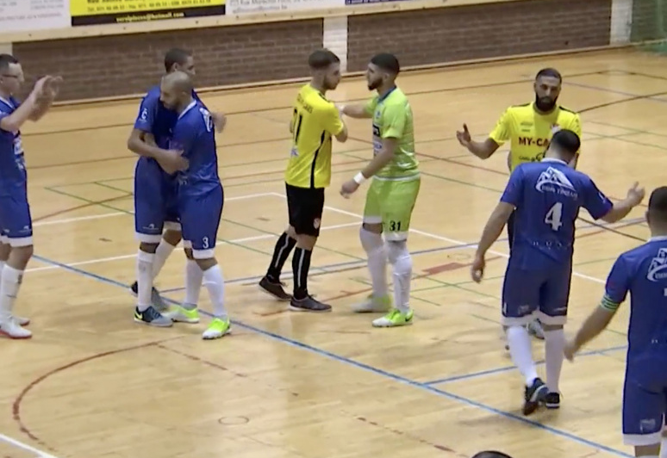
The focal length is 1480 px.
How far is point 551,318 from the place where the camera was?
915cm

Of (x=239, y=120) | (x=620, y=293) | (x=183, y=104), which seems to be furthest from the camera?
(x=239, y=120)

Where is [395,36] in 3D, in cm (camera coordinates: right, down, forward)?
(97, -300, 2301)

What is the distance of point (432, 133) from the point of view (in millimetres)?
18464

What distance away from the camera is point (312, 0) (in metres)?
21.8

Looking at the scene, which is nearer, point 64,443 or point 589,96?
point 64,443

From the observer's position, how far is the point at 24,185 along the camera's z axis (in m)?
10.5

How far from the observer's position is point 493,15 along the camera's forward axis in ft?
78.4

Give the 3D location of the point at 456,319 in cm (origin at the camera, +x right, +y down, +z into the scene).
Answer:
(93, 69, 1120)

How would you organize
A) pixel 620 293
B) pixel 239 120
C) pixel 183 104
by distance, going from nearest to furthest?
pixel 620 293
pixel 183 104
pixel 239 120

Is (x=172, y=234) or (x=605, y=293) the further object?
(x=172, y=234)

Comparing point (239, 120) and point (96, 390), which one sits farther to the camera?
point (239, 120)

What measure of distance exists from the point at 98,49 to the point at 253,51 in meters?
2.53

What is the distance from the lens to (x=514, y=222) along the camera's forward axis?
9.74m

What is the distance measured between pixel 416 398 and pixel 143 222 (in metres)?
2.56

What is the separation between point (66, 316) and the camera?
1123 cm

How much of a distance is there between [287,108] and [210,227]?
32.0ft

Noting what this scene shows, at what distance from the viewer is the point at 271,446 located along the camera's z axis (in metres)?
8.69

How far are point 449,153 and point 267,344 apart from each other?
723cm

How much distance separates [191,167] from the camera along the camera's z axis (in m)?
10.5

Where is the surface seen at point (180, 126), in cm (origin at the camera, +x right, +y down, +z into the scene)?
(-108, -72, 1040)

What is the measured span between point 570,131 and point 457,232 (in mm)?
4741

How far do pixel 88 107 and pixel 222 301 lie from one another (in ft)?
32.6
